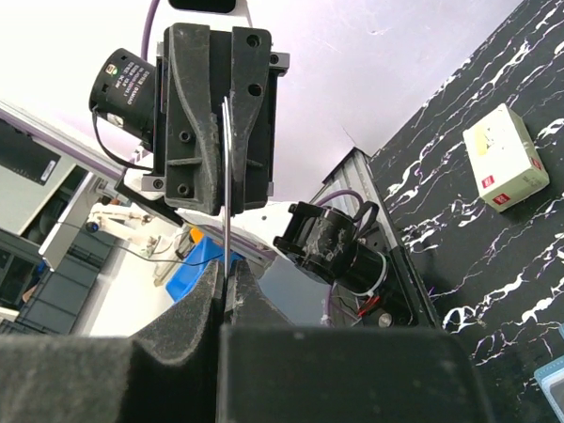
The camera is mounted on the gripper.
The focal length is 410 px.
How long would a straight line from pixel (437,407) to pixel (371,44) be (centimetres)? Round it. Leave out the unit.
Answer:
73
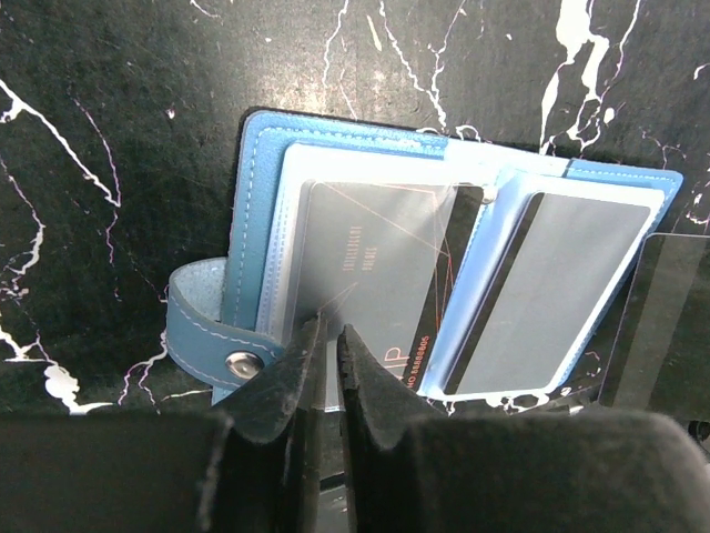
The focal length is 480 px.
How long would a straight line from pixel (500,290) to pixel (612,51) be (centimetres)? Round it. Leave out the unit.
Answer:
8
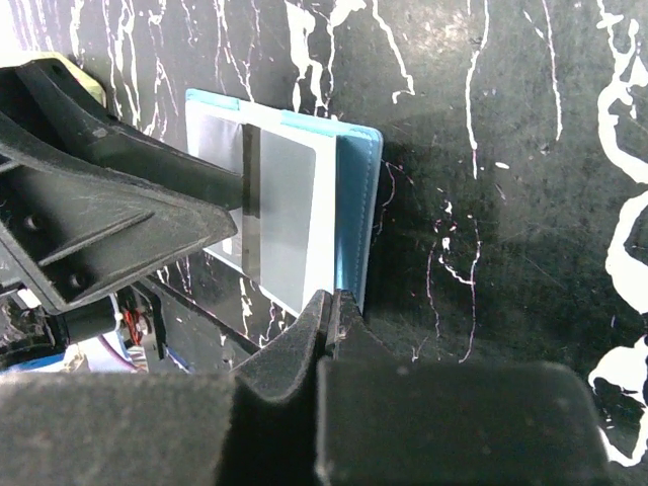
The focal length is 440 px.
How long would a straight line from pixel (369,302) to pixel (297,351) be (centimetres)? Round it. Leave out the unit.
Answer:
11
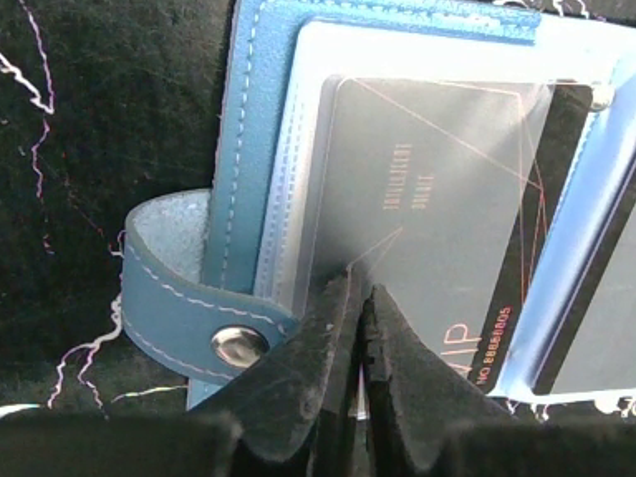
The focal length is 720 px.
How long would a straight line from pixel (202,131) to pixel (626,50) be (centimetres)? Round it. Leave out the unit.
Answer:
9
